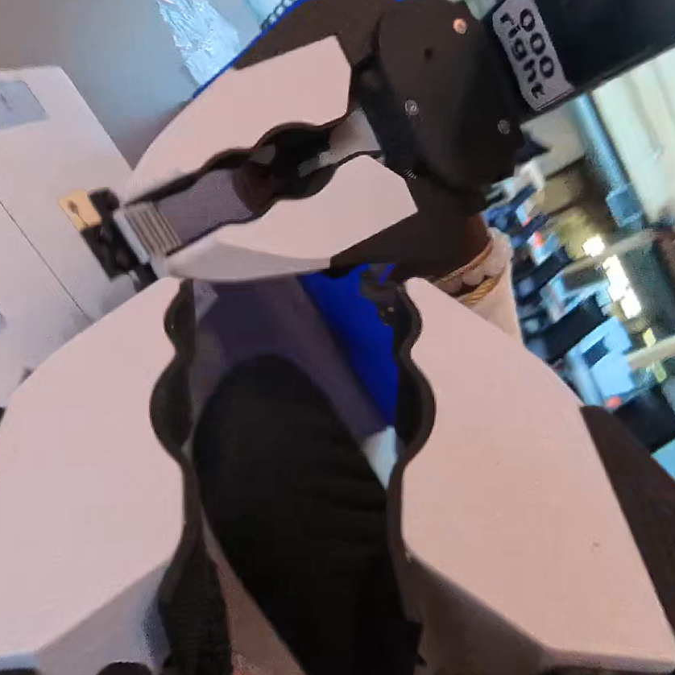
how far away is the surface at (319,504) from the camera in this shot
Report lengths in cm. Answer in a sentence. Relative to the camera, the surface at (319,504) sits at a depth of 28.0cm.
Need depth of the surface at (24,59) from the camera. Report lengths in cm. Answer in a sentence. From where the picture was taken, the surface at (24,59) is about 26.0cm away.
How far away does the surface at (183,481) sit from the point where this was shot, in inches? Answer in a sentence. The camera sees the surface at (183,481) at a depth of 3.1in.
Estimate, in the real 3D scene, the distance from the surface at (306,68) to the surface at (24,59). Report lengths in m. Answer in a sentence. The Euclidean distance from the surface at (306,68) to the surface at (24,59) measures 0.130m.
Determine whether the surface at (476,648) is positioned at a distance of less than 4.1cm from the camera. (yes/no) No.
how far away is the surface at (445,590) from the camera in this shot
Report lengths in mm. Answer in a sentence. The surface at (445,590) has a depth from the camera of 69mm.
